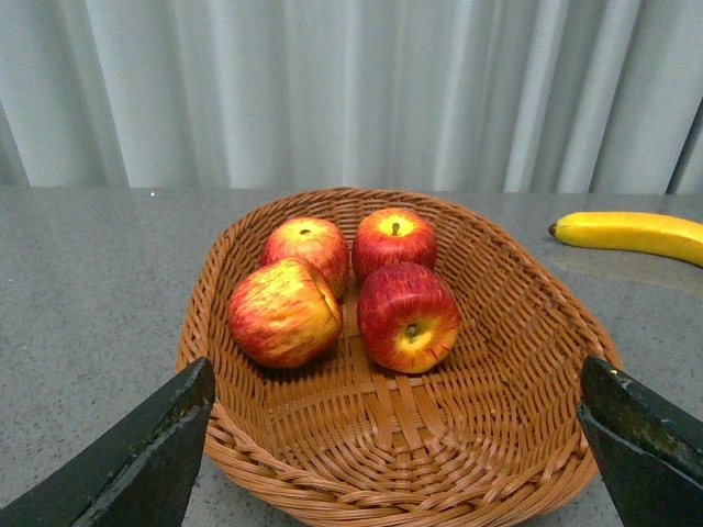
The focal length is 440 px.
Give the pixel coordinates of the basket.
<438, 440>
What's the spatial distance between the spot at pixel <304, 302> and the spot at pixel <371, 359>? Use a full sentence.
The segment joining the spot at pixel <304, 302> and the spot at pixel <371, 359> has a length of 2.9 inches.
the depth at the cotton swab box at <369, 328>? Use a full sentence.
I can't see the cotton swab box here.
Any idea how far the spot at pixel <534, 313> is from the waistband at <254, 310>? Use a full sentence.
I can't tell, because I don't see any waistband.
